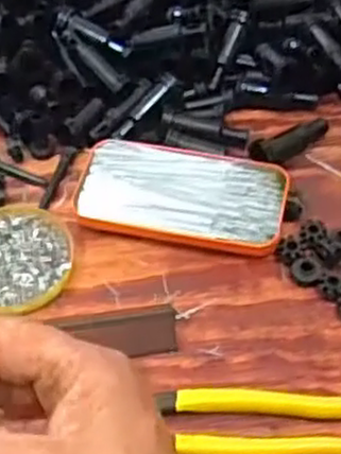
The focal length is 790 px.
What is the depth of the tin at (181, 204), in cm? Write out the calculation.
Opposite edges: (80, 179), (284, 215)
True size: about 14.5 cm
Size in pixels = sqrt((284 - 80)^2 + (215 - 179)^2) = 207 px
Distance = focal length * true size / size in pixels = 790 * 14.5 / 207 = 55.3 cm
